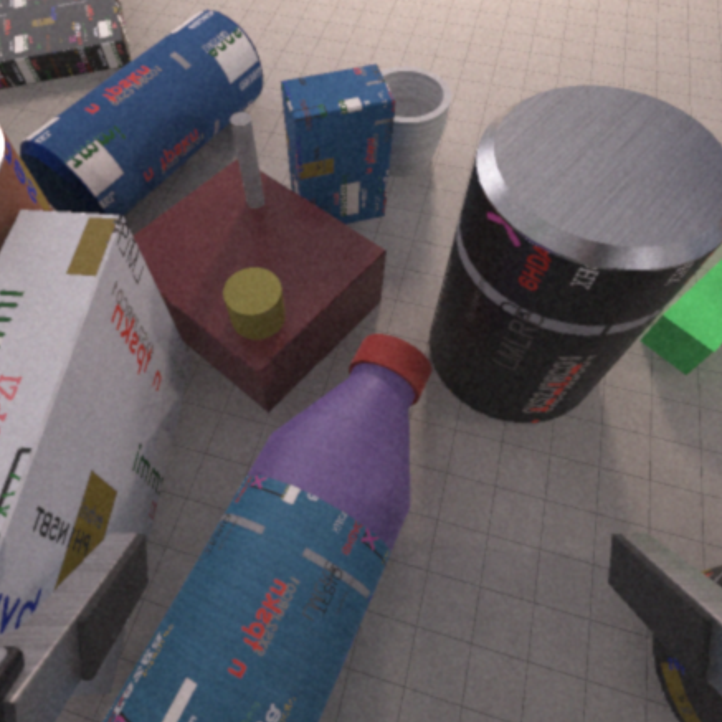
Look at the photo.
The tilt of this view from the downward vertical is 29°.
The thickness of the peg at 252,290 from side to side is 2 centimeters.
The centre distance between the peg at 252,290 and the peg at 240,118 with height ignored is 6 centimeters.
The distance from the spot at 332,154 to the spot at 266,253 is 6 centimeters.
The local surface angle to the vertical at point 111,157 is 37°.
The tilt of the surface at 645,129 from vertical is 90°.
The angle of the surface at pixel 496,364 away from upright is 0°.
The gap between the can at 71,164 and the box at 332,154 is 5 centimeters.
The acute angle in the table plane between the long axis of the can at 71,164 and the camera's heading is 29°.
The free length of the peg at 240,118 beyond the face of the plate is 4 centimeters.
